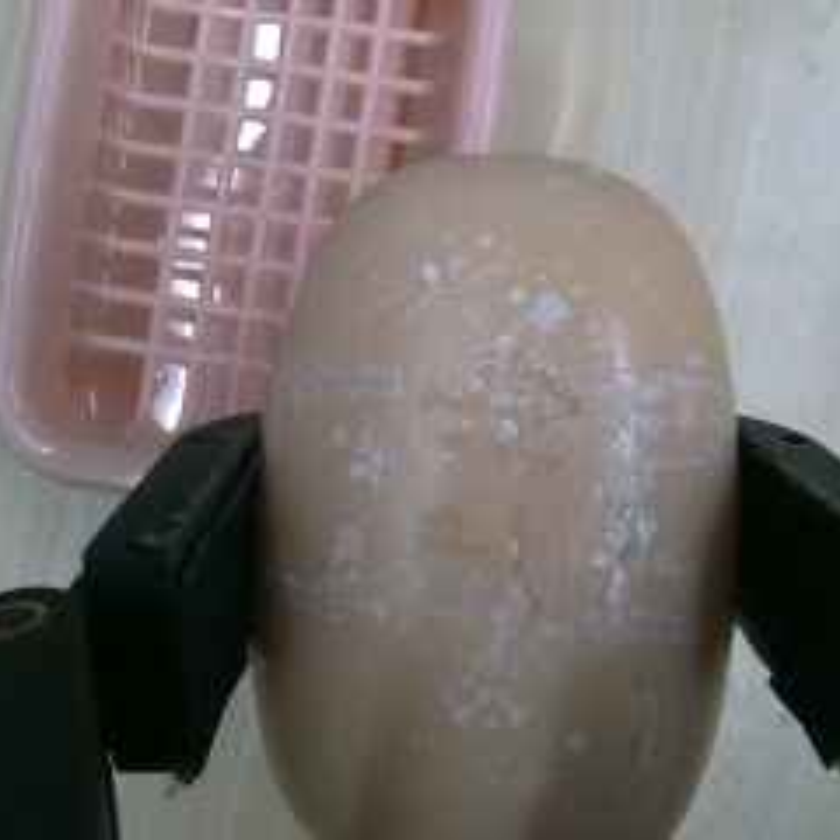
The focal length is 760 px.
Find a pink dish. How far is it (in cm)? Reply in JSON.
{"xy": [215, 113], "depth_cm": 15.3}
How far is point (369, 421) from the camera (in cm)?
7.6
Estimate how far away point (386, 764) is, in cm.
7.5
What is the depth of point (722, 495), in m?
0.082
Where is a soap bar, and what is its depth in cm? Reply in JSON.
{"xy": [488, 649], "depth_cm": 7.3}
